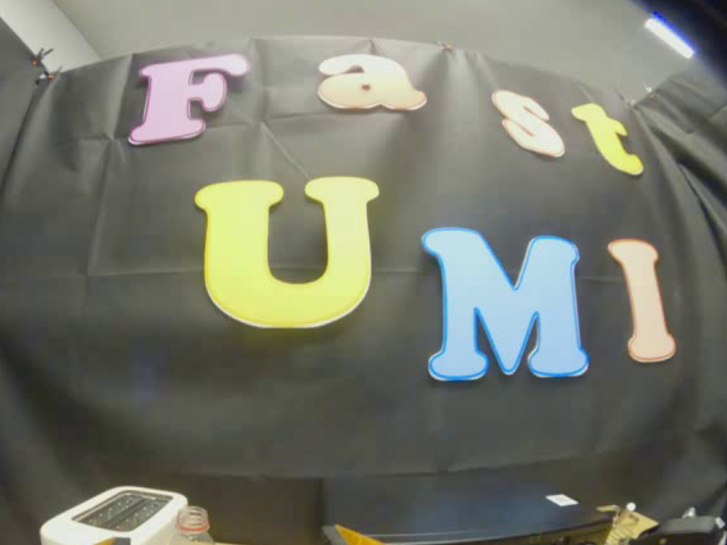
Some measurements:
does the black oven located at [481, 527] sit further than 70 centimetres away from the lens

nope

Give me the range from the camera to the white boxy toaster located at [112, 527].

30.1 centimetres

How much more distant than point [434, 509] is point [254, 335]?

28.8 centimetres

is point [171, 399] further away than 50 centimetres from cam

yep

What's the range from the camera to point [285, 331]?

70.7 centimetres

